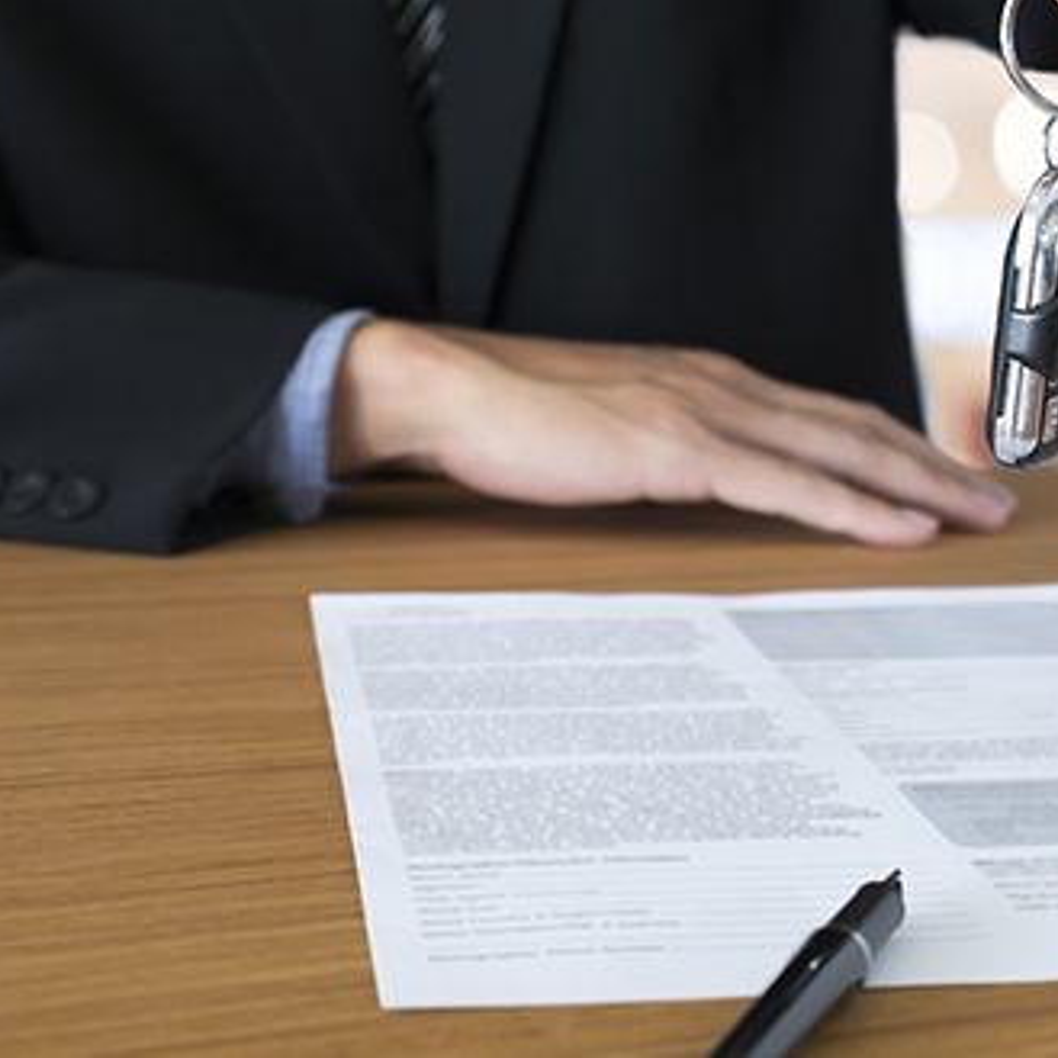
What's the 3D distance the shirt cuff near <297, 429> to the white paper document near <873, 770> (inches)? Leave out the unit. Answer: 14
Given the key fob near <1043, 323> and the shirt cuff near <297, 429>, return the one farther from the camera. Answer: shirt cuff
